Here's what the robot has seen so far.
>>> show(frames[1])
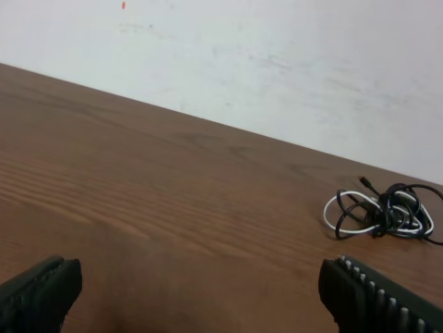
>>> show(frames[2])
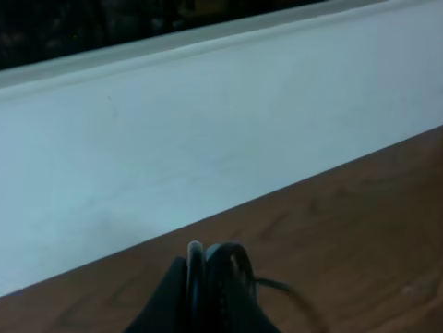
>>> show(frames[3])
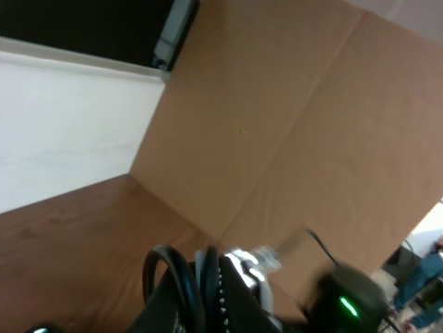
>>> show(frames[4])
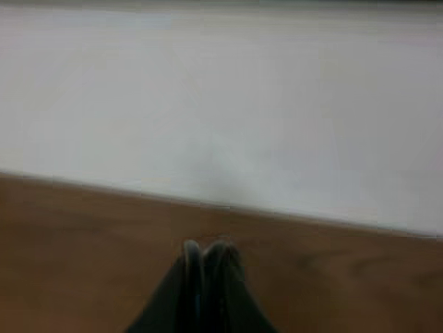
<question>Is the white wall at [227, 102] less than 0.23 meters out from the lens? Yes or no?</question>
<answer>No.</answer>
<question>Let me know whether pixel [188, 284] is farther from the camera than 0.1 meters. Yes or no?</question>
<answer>No.</answer>
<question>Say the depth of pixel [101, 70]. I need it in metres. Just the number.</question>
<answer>0.474</answer>
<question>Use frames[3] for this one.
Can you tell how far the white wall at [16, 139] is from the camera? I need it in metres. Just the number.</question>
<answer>0.572</answer>
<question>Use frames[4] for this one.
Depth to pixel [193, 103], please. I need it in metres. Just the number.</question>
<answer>0.485</answer>
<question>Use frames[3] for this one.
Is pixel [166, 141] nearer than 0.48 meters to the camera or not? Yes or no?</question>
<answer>No.</answer>
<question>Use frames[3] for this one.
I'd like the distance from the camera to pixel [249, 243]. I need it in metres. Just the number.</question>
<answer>0.968</answer>
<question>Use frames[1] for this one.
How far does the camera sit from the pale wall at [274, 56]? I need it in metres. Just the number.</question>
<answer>0.554</answer>
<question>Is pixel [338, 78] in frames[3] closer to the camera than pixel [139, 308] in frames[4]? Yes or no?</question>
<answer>No.</answer>
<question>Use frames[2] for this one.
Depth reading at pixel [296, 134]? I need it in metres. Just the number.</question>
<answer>0.651</answer>
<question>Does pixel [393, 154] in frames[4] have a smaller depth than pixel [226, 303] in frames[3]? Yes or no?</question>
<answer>No.</answer>
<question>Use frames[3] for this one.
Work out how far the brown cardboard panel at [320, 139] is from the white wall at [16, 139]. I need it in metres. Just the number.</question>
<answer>0.728</answer>
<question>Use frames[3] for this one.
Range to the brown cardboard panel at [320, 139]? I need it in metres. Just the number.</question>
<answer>0.832</answer>
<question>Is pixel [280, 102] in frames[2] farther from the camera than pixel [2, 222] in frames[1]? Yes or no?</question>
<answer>Yes.</answer>
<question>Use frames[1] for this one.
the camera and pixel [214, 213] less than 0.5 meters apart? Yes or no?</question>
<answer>Yes.</answer>
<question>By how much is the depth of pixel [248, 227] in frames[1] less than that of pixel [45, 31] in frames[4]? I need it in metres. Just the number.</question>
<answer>0.068</answer>
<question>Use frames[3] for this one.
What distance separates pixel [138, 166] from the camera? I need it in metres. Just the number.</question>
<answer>1.058</answer>
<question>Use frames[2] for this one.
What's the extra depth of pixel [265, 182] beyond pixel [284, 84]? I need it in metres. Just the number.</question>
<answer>0.122</answer>
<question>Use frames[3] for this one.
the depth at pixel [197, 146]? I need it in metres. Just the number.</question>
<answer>0.964</answer>
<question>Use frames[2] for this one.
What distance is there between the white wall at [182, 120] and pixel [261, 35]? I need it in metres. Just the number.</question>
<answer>0.189</answer>
